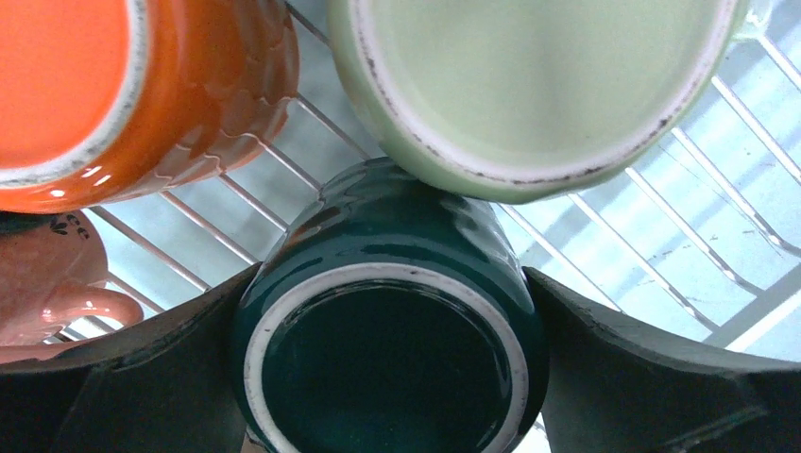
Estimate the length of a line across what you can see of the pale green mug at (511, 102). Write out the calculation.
Actual span ≈ 6.8 cm
Edge pixels: (351, 102), (694, 102)
Span in pixels = 694 - 351 = 343 px
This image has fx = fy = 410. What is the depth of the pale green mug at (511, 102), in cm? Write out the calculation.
Distance = focal length × actual span / span in pixels = 410 × 6.8 / 343 = 8.1 cm
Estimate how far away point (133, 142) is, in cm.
8.1
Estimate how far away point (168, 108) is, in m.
0.082
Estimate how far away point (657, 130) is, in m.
0.080
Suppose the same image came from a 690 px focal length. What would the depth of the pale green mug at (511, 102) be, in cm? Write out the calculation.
Distance = focal length × actual span / span in pixels = 690 × 6.8 / 343 = 13.7 cm
